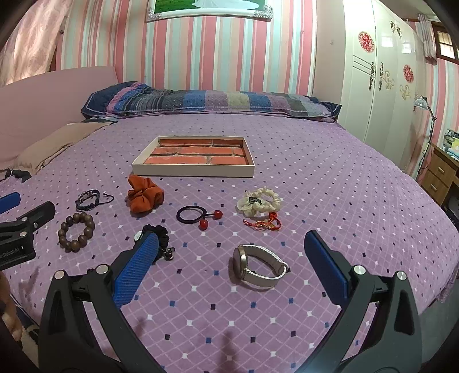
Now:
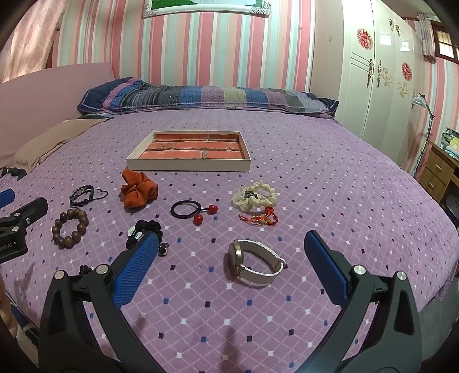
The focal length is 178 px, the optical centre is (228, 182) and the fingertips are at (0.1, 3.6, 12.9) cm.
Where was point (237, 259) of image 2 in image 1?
[242, 263]
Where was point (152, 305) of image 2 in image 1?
[158, 307]
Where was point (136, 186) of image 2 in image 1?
[142, 191]
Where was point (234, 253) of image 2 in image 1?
[238, 257]
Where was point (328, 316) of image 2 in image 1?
[329, 319]
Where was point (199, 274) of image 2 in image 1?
[205, 277]
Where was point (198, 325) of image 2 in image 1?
[203, 327]
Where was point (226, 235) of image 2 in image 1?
[231, 240]
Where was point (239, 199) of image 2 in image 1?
[243, 204]
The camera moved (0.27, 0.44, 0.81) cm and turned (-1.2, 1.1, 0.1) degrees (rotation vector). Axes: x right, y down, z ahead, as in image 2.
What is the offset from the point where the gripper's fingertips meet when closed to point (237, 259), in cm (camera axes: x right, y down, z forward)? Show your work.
Match in image 1: (242, 263)
Lens distortion: small
With the camera's turn undone = (242, 263) rotated by (1.2, -1.1, -0.1) degrees = (239, 258)
Disparity in x = 239 − 237 = 2 px, too small to triangulate
Depth by eye ≈ 20.5 cm
Right of the camera ≈ 1.1 cm
Down from the camera ≈ 9.5 cm
Offset = (right, down, depth) − fingertips = (1.1, 9.5, 20.5) − (0.1, 3.6, 12.9) = (1.0, 5.9, 7.6) cm
Between the fingers? no
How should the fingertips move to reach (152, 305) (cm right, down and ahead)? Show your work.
Match in image 1: (158, 307)
Lens distortion: too large to triangulate
Depth by eye ≈ 17.0 cm
Right of the camera ≈ -9.7 cm
Down from the camera ≈ 15.6 cm
Offset = (right, down, depth) − fingertips = (-9.7, 15.6, 17.0) − (0.1, 3.6, 12.9) = (-9.8, 12.0, 4.1) cm
Between the fingers? no
